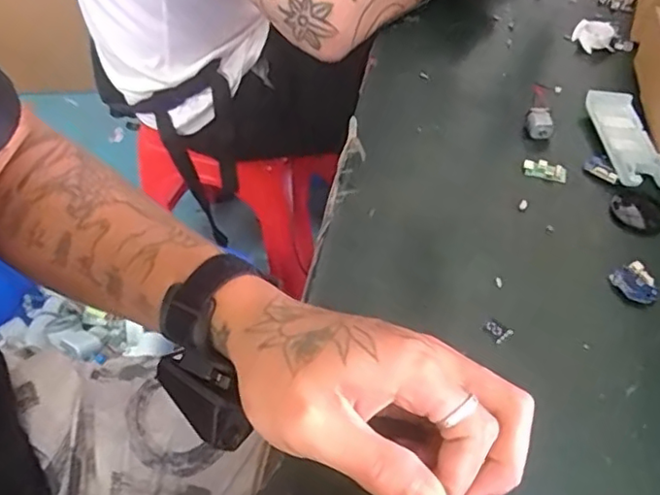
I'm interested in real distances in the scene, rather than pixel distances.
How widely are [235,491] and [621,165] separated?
39.1 centimetres

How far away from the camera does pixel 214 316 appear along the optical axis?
315 millimetres

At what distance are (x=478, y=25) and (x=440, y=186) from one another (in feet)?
0.726

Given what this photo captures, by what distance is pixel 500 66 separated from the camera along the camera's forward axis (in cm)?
53.4

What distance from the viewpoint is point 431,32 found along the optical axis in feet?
1.891

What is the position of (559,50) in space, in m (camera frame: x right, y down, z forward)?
(0.211, -0.181, 0.551)

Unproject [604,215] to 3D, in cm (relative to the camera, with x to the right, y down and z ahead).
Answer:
(19.6, -2.3, 42.7)

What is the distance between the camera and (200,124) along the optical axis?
2.769 ft

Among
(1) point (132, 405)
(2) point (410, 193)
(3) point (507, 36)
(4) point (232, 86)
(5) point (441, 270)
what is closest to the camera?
(5) point (441, 270)

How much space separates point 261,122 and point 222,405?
579mm

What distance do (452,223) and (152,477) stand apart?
30.4 cm

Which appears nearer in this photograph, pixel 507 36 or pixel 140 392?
pixel 140 392

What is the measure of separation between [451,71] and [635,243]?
0.735 feet

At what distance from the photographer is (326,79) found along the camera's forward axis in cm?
78.9

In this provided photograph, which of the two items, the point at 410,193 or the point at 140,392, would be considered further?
the point at 140,392

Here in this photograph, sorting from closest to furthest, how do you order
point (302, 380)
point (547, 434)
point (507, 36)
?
point (302, 380) → point (547, 434) → point (507, 36)

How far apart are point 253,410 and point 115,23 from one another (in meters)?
0.622

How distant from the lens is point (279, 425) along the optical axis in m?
0.266

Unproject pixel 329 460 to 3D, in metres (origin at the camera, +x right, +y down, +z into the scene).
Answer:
(0.000, 0.090, 0.259)

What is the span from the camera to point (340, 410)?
263mm

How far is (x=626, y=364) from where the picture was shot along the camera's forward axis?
349mm

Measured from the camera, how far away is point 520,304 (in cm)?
37.6
